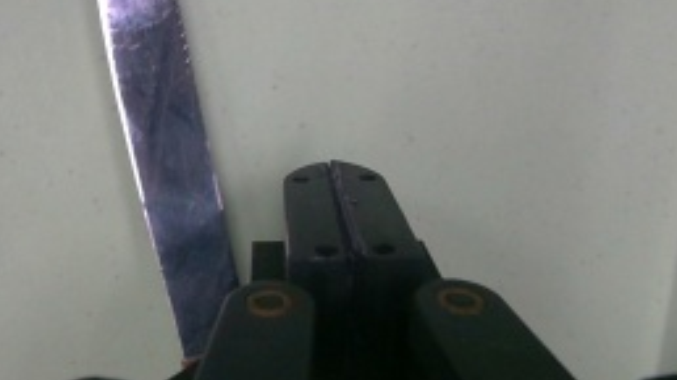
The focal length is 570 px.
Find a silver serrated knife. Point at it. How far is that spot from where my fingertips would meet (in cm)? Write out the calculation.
Where the fingertips would meet: pixel (332, 208), depth: about 11.4 cm
Silver serrated knife: pixel (137, 6), depth: about 11.9 cm
Forward = object depth - fingertip depth = 11.9 - 11.4 = 0.5 cm
Right of the fingertips: about -4.0 cm
Down from the fingertips: about -4.2 cm
Distance = sqrt(forward^2 + right^2 + down^2) = sqrt(0.5^2 + (-4.0)^2 + (-4.2)^2) = 5.8 cm
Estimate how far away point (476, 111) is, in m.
0.130
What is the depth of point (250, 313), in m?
0.068
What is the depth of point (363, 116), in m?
0.125
